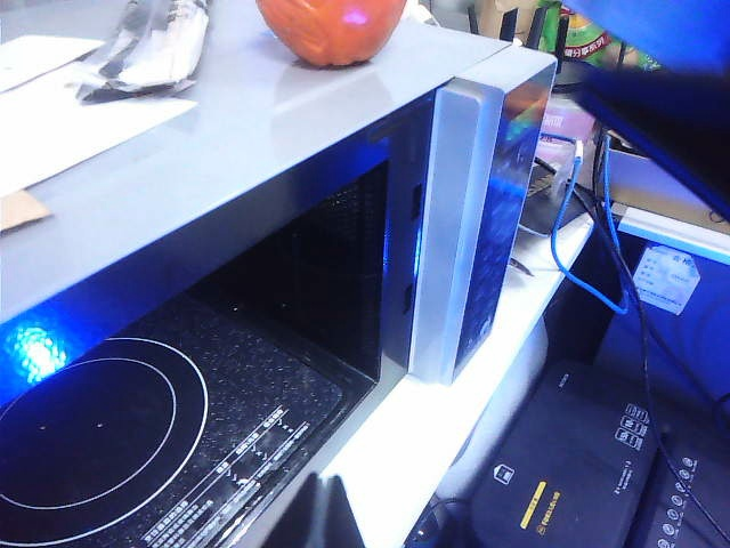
How far back from the lens is the point at (62,101)? In centimetres, please. Reply in plain English. Along the camera's viewing axis, the point at (62,101) is 22.1 cm out.
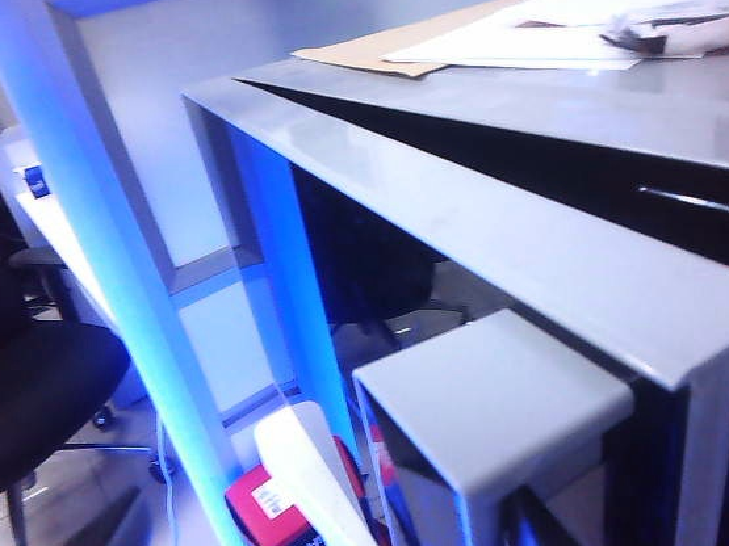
How far back from the lens is the point at (633,374)? In centimetres, please. Reply in plain English. Along the camera's viewing axis, the point at (633,374) is 9.6 cm out.
